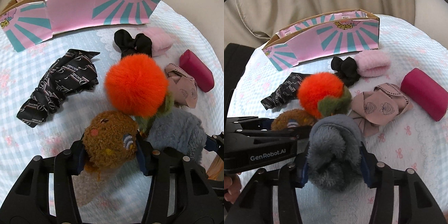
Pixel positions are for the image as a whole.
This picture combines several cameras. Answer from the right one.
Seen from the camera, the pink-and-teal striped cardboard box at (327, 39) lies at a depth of 190 mm.
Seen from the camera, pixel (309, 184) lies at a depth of 118 mm.
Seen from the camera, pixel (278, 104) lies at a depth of 179 mm.
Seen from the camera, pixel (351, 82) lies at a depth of 171 mm.
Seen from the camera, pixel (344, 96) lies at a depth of 135 mm.
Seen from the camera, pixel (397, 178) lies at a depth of 61 mm.
